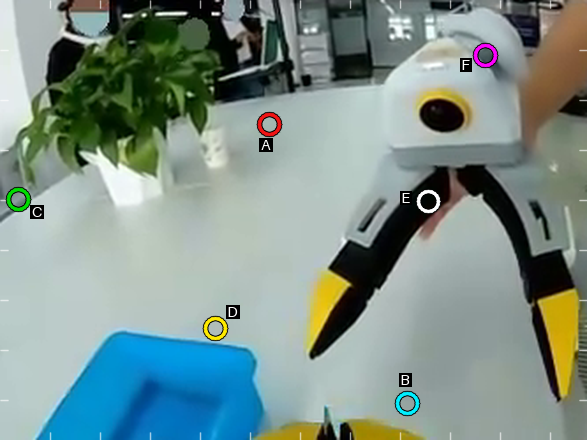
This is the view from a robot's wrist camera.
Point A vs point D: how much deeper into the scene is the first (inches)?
30.7
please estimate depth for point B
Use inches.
8.3
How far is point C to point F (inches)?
107.0
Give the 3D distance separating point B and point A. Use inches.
38.7
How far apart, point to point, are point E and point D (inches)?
8.3
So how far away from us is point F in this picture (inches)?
6.3
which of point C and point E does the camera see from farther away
point C
